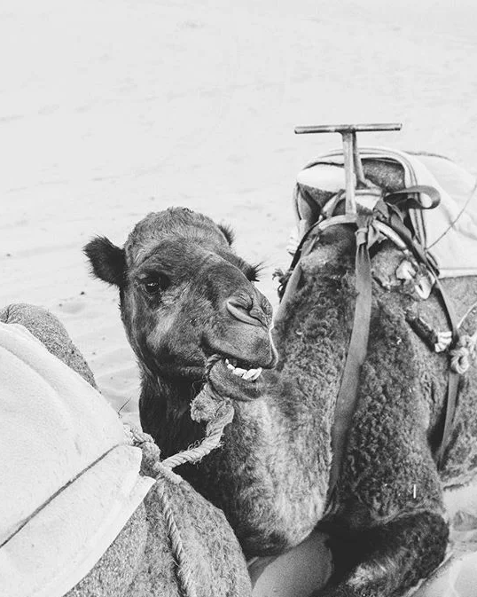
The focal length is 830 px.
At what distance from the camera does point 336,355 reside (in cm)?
301

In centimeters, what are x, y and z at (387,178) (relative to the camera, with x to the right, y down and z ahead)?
(62, -50, 346)

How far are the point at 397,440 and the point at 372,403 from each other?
16cm

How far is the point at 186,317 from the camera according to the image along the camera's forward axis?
2245 mm

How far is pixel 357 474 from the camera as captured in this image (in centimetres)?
290

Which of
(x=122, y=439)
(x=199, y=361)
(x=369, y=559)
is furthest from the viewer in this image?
(x=369, y=559)

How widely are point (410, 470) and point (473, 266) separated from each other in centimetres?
102

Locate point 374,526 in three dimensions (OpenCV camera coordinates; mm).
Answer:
(486, 814, 2942)

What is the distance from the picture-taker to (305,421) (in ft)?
9.09

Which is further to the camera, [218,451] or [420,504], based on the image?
[420,504]

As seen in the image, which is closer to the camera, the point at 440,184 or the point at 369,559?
the point at 369,559

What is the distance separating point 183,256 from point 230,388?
458 millimetres

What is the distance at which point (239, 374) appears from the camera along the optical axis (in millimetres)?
2114

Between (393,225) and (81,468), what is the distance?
1.99m

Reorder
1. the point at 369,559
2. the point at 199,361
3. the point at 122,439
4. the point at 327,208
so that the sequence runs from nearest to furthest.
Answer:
the point at 122,439 < the point at 199,361 < the point at 369,559 < the point at 327,208

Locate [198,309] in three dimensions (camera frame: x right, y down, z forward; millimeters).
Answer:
(-108, 29, 2211)

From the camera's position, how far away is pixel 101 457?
1.69m

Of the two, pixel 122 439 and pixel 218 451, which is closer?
pixel 122 439

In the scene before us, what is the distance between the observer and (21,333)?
196cm

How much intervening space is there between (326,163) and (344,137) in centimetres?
43

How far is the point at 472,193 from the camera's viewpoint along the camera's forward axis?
372 cm

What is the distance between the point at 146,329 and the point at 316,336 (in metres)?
0.84

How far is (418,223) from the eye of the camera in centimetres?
337
